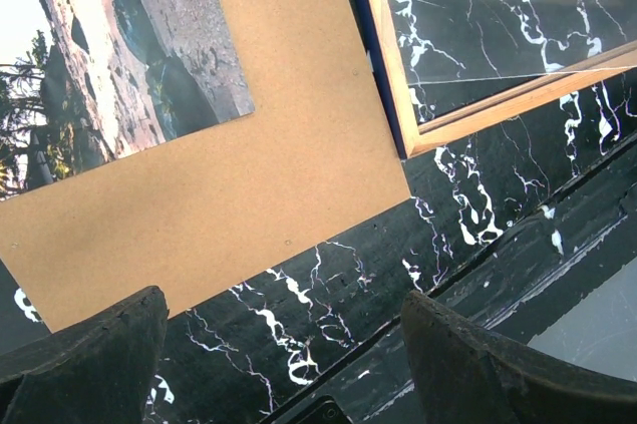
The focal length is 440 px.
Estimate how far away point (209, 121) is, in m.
0.31
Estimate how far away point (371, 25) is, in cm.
32.2
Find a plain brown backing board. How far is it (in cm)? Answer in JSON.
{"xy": [195, 213], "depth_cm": 32.6}
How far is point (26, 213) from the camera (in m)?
0.29
